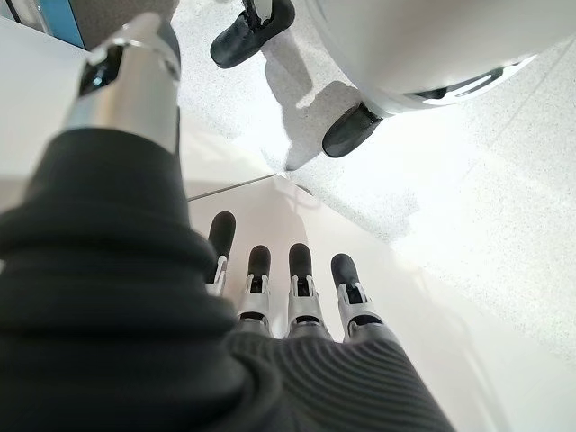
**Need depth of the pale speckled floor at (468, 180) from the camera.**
56 cm

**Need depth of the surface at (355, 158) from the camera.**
59 cm

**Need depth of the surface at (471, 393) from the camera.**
18 cm

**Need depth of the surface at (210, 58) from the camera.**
61 cm

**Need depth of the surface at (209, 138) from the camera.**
44 cm

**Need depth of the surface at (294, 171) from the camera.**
62 cm

